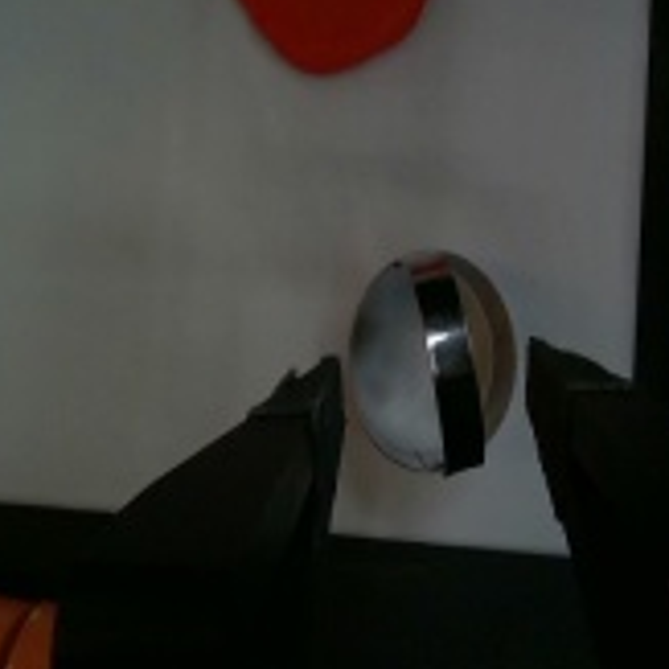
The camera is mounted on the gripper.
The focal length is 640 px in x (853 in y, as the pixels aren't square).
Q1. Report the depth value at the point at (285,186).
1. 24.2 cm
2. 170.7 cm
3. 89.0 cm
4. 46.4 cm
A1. 1

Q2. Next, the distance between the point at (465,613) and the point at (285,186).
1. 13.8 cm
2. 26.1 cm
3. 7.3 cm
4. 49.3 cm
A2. 1

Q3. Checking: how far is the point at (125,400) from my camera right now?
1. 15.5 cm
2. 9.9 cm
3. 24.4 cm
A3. 3

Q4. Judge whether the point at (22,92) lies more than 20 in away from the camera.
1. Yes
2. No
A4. 2

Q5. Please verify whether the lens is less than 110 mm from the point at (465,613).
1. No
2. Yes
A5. 1

